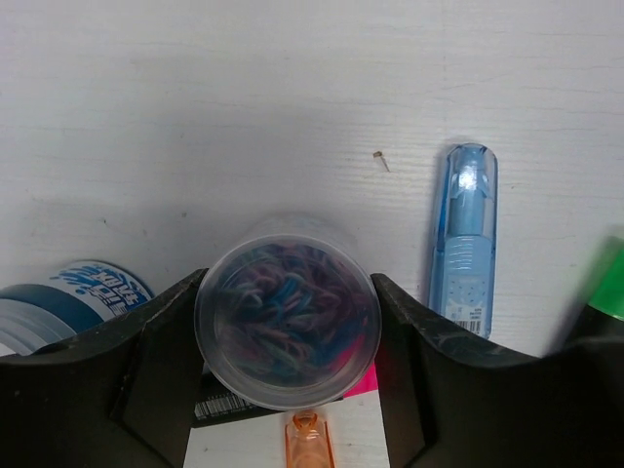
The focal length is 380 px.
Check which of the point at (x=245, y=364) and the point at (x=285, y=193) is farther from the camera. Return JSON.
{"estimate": "point at (x=285, y=193)"}
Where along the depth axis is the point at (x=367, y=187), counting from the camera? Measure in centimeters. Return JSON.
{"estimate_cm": 16.5}
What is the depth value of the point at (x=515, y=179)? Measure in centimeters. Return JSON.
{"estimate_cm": 16.2}
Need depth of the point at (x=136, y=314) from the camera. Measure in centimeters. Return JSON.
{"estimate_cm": 9.8}
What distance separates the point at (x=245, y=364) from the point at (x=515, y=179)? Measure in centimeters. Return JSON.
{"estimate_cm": 13.3}
